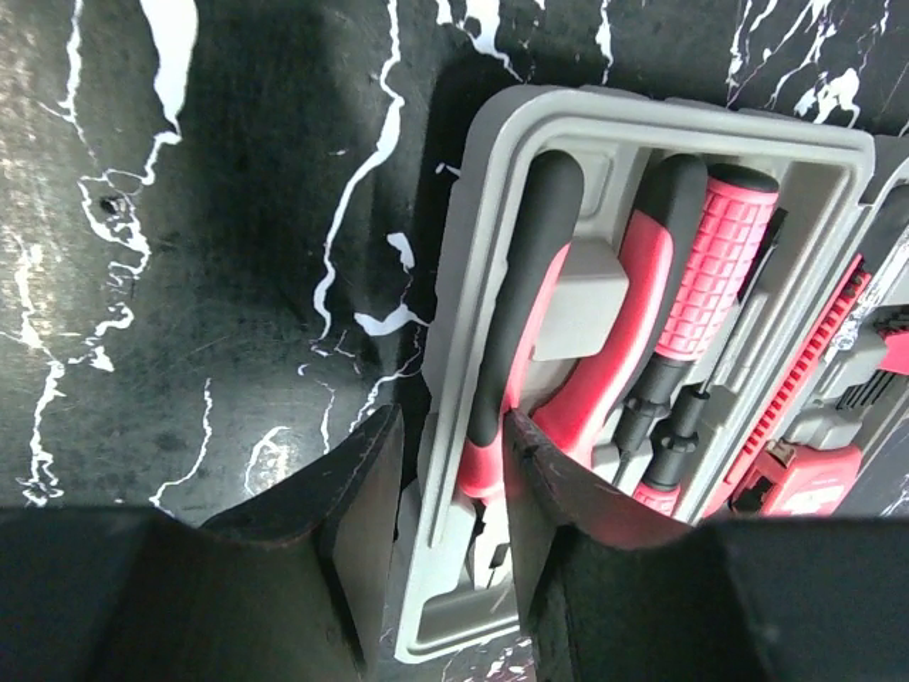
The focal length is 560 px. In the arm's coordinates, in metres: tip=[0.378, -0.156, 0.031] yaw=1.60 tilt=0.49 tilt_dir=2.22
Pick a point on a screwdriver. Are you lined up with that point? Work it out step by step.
Screwdriver: pixel (743, 192)
Going straight down, the gripper lands at: (449, 418)
Gap right in the picture ~ 0.079 m
Gap up in the picture ~ 0.055 m
Picture right, in the arm's axes = (cos(yaw), sin(yaw)) = (cos(1.60), sin(1.60)) = (-0.029, 1.000)
Picture up, in the arm's axes = (-sin(yaw), cos(yaw)) = (-1.000, -0.029)
Move = gap right * picture right + gap up * picture up = 0.079 * (-0.029, 1.000) + 0.055 * (-1.000, -0.029) = (-0.057, 0.077) m
Target = tip + move = (0.378, -0.156) + (-0.057, 0.077) = (0.321, -0.079) m
Length of the move = sqrt((-0.057)**2 + 0.077**2) = 0.096 m
Lined up (within 0.02 m)? 0.096 >= 0.02, so no
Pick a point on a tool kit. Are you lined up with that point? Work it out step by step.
Tool kit: pixel (673, 280)
Going straight down, the gripper lands at: (449, 418)
Gap right in the picture ~ 0.062 m
Gap up in the picture ~ 0.033 m
Picture right, in the arm's axes = (cos(yaw), sin(yaw)) = (cos(1.60), sin(1.60)) = (-0.029, 1.000)
Picture up, in the arm's axes = (-sin(yaw), cos(yaw)) = (-1.000, -0.029)
Move = gap right * picture right + gap up * picture up = 0.062 * (-0.029, 1.000) + 0.033 * (-1.000, -0.029) = (-0.035, 0.061) m
Target = tip + move = (0.378, -0.156) + (-0.035, 0.061) = (0.343, -0.095) m
Length of the move = sqrt((-0.035)**2 + 0.061**2) = 0.070 m
Lined up (within 0.02 m)? 0.070 >= 0.02, so no
